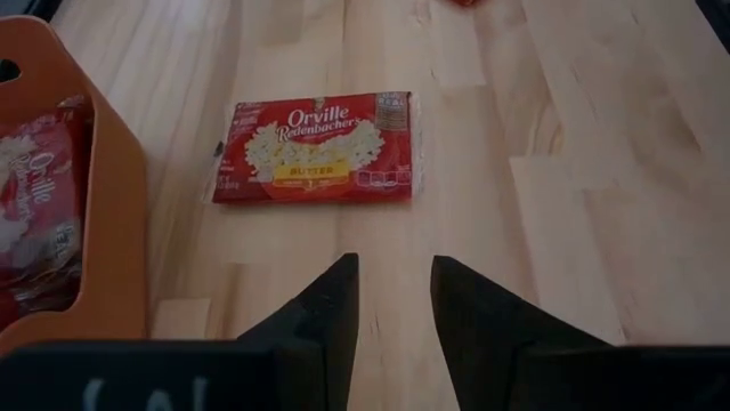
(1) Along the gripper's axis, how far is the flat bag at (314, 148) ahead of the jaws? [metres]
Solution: Approximately 0.201 m.
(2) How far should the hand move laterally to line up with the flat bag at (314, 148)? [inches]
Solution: 2.1 in to the left.
